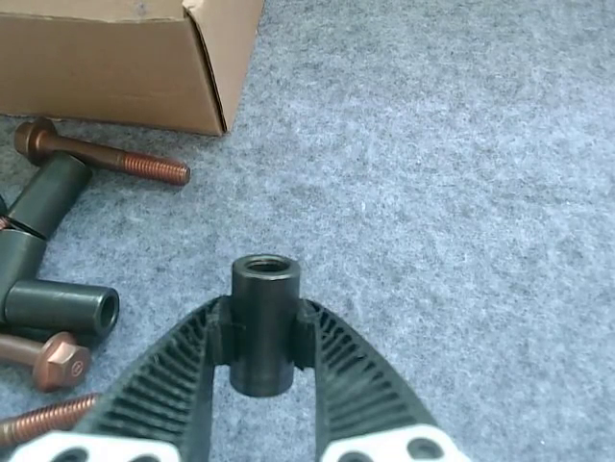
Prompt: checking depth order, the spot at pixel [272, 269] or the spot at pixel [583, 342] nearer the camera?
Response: spot at pixel [272, 269]

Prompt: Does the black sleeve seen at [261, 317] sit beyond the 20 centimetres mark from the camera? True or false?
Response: false

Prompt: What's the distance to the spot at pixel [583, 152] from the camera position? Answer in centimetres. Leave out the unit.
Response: 18.7

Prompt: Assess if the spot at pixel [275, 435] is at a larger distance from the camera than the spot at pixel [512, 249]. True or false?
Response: false

